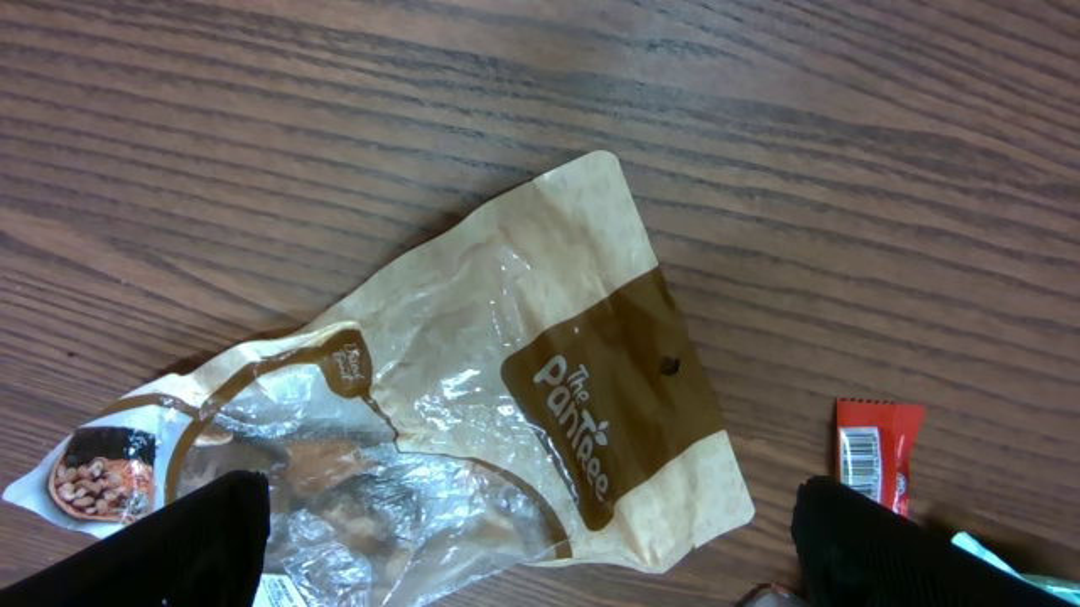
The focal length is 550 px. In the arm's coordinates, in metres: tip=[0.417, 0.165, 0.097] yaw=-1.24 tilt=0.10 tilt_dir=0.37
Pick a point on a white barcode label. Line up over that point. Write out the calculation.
White barcode label: pixel (861, 439)
Where the gripper would land: (537, 332)
Error right in the picture ≈ 0.118 m
Error up in the picture ≈ -0.048 m
Picture right, in the arm's axes = (cos(yaw), sin(yaw)) = (cos(-1.24), sin(-1.24)) = (0.325, -0.946)
Picture up, in the arm's axes = (-sin(yaw), cos(yaw)) = (0.946, 0.325)
Move = error right * picture right + error up * picture up = 0.118 * (0.325, -0.946) + (-0.048) * (0.946, 0.325) = (-0.007, -0.127) m
New position = tip + move = (0.417, 0.165) + (-0.007, -0.127) = (0.410, 0.038) m
Length of the move = sqrt((-0.007)^2 + (-0.127)^2) = 0.127 m
Lined up to begin with (within 0.02 m)? 0.127 >= 0.02, so no
